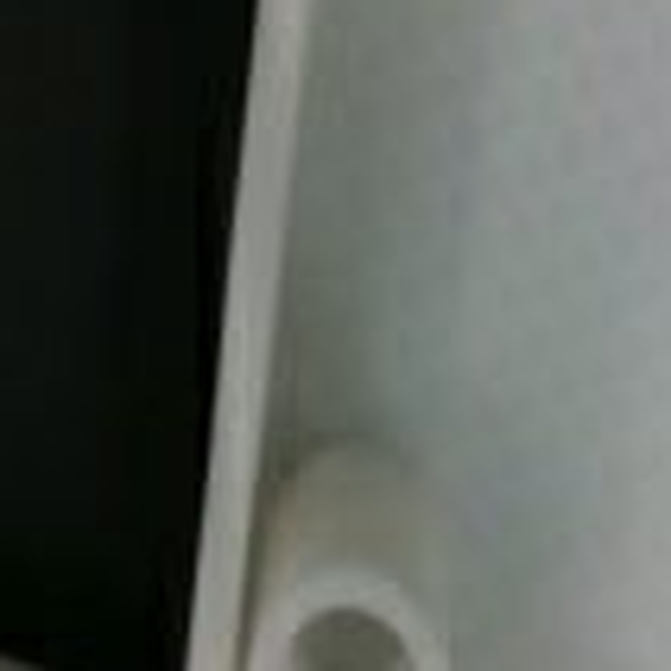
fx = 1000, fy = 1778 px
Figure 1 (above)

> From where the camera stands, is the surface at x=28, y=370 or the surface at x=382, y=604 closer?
the surface at x=382, y=604
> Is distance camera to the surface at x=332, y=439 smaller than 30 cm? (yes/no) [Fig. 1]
yes
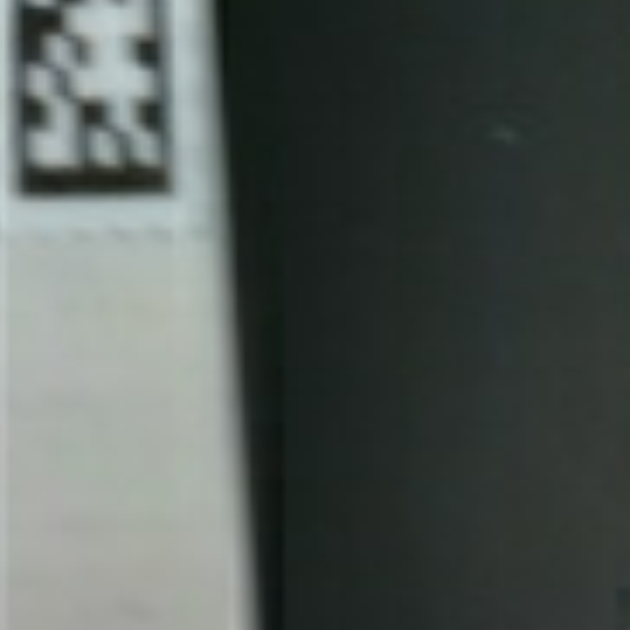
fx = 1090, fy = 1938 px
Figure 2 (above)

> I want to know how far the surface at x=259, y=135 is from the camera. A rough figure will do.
18 cm
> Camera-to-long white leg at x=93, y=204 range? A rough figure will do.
13 cm
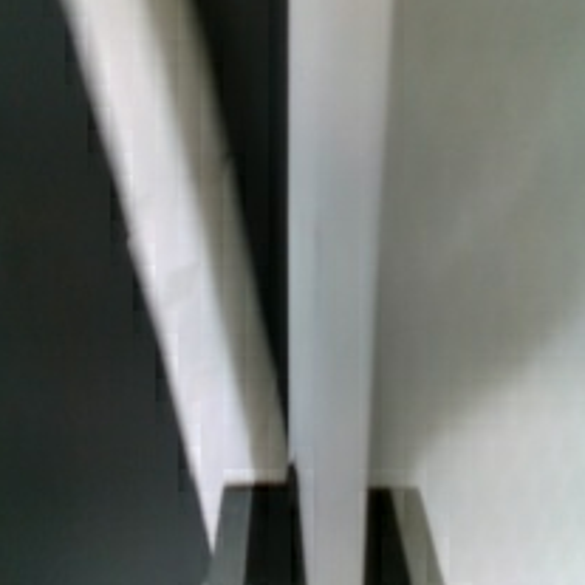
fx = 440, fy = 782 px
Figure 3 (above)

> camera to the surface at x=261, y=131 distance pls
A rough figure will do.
15 cm
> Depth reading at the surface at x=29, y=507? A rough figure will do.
21 cm
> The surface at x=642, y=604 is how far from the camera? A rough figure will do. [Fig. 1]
18 cm
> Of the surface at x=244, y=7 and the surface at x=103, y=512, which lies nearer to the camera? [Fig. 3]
the surface at x=244, y=7
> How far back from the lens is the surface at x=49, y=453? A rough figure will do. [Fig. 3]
20 cm
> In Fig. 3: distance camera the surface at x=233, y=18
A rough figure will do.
14 cm
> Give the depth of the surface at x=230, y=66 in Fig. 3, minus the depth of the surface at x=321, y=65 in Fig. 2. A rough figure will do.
-4 cm
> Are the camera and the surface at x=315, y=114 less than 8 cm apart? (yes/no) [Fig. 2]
no
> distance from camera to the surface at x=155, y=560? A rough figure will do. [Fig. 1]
19 cm
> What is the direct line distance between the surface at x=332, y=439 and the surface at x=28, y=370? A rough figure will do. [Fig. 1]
5 cm
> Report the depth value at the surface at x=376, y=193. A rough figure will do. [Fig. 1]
17 cm
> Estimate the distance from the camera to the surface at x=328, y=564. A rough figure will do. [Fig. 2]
16 cm
